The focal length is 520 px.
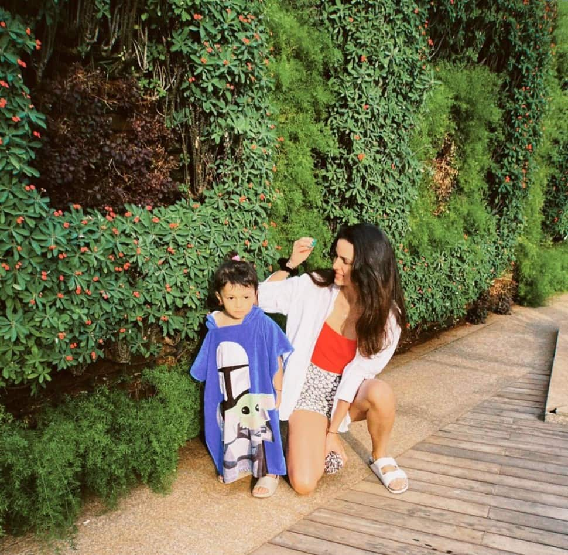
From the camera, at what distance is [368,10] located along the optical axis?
13.2 ft

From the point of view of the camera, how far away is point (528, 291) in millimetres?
7781

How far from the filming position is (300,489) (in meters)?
2.74

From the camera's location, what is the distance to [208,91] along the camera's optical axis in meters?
2.95

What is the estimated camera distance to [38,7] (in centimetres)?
237

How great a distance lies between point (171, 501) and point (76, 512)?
47 centimetres

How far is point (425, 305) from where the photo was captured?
5410mm

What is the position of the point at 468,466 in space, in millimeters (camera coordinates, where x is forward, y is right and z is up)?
(3049, 1077, -1103)

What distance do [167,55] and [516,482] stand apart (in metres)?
3.11

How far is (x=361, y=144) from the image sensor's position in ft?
13.6

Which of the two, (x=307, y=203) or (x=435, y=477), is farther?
(x=307, y=203)

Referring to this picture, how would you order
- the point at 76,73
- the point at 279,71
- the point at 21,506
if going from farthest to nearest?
the point at 279,71 > the point at 76,73 > the point at 21,506

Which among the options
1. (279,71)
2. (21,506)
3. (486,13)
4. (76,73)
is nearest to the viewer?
(21,506)

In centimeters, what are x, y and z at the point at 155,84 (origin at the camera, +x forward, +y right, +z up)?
(312, -77, 116)

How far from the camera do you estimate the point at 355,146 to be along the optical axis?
413cm

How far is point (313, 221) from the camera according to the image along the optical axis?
4168mm

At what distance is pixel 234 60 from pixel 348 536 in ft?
8.33

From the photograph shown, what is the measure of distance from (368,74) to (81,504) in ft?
11.6

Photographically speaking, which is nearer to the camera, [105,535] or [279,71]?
[105,535]

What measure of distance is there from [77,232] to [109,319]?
0.51 m

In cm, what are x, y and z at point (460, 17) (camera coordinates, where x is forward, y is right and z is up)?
(546, 185, 272)

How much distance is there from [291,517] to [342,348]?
3.22 feet

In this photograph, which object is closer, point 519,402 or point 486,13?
point 519,402
